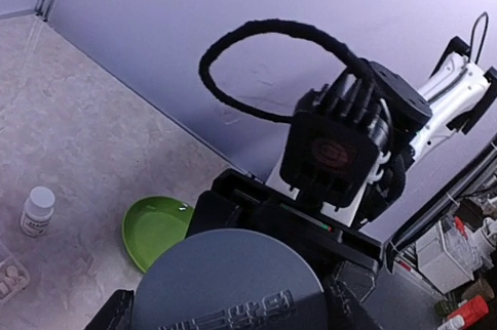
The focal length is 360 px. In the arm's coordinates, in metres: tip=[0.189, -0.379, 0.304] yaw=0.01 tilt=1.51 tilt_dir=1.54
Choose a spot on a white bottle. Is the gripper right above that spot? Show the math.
White bottle: pixel (40, 203)
Where the gripper would land: (227, 303)
Error right in the picture ≈ -0.091 m
Error up in the picture ≈ 0.202 m
Picture right, in the arm's axes = (cos(yaw), sin(yaw)) = (cos(0.01), sin(0.01)) = (1.000, 0.010)
Picture up, in the arm's axes = (-sin(yaw), cos(yaw)) = (-0.010, 1.000)
Move = error right × picture right + error up × picture up = -0.091 × (1.000, 0.010) + 0.202 × (-0.010, 1.000) = (-0.093, 0.201) m
New position = tip + move = (0.189, -0.379) + (-0.093, 0.201) = (0.096, -0.178) m
Distance to move = √((-0.093)² + 0.201²) = 0.221 m
Lined up (within 0.02 m)? 0.221 ≥ 0.02, so no
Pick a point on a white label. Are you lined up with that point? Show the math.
White label: pixel (31, 227)
Where the gripper would land: (227, 303)
Error right in the picture ≈ -0.093 m
Error up in the picture ≈ 0.197 m
Picture right, in the arm's axes = (cos(yaw), sin(yaw)) = (cos(0.01), sin(0.01)) = (1.000, 0.010)
Picture up, in the arm's axes = (-sin(yaw), cos(yaw)) = (-0.010, 1.000)
Move = error right × picture right + error up × picture up = -0.093 × (1.000, 0.010) + 0.197 × (-0.010, 1.000) = (-0.095, 0.196) m
New position = tip + move = (0.189, -0.379) + (-0.095, 0.196) = (0.094, -0.183) m
Distance to move = √((-0.095)² + 0.196²) = 0.218 m
Lined up (within 0.02 m)? 0.218 ≥ 0.02, so no
